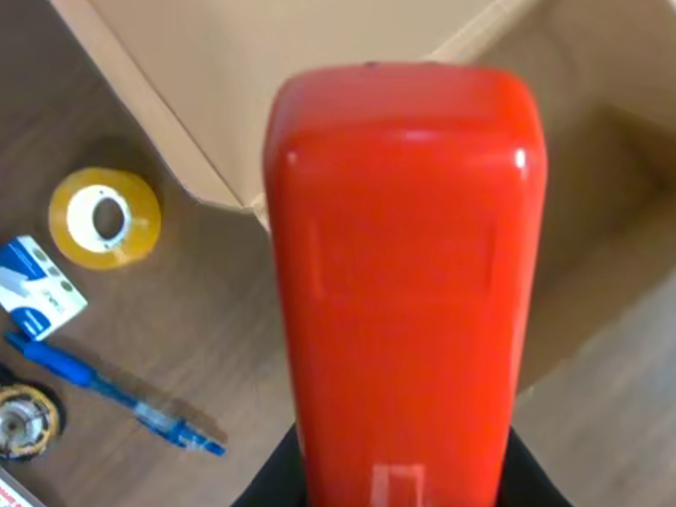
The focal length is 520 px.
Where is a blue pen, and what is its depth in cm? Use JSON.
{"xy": [168, 426], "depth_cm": 30.7}
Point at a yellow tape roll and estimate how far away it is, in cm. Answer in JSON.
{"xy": [96, 184], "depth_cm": 28.2}
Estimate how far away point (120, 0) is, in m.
0.215
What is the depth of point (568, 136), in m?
0.312
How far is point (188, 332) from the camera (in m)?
0.310
